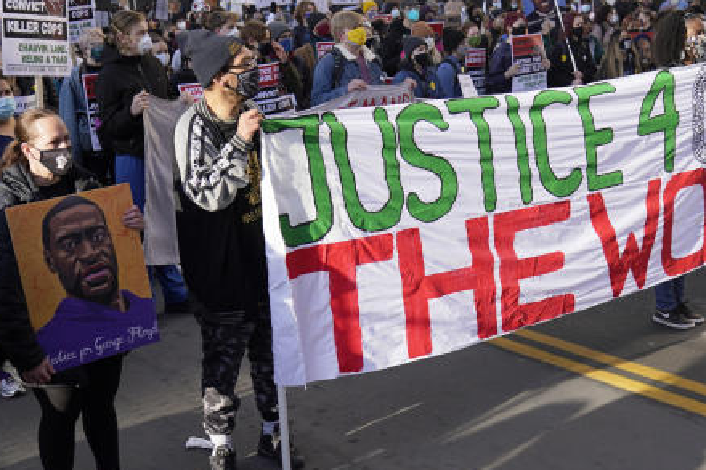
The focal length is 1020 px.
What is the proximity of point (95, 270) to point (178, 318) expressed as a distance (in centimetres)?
372

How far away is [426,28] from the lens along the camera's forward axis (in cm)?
1403

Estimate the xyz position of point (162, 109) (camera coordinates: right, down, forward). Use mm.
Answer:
(-1338, -877, 7476)

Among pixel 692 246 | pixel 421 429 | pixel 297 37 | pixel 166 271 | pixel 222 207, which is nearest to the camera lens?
pixel 222 207

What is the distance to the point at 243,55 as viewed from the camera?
488cm

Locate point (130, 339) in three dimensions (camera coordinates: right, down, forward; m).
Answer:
(-0.98, 0.47, 4.62)

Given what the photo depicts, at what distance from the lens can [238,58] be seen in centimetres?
485

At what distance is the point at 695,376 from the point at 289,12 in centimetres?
2488

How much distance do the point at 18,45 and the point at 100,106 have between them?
89 cm

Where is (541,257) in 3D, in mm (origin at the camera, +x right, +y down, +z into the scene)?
(1097, 131, 5858)

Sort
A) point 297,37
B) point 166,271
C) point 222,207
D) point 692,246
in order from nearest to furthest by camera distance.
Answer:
point 222,207, point 692,246, point 166,271, point 297,37

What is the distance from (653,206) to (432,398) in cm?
188

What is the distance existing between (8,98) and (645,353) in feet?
13.9

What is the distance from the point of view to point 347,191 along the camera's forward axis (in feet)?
16.5

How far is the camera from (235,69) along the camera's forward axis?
15.9 ft

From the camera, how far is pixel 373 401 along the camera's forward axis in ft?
19.9

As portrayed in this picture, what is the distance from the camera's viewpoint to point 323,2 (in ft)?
98.7

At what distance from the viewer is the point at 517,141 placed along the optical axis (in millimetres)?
5665

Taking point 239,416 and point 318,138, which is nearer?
point 318,138

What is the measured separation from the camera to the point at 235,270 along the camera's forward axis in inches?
190

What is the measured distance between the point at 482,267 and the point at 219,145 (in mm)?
1666

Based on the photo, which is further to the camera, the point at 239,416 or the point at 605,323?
the point at 605,323

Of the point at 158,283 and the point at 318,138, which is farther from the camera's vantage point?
the point at 158,283
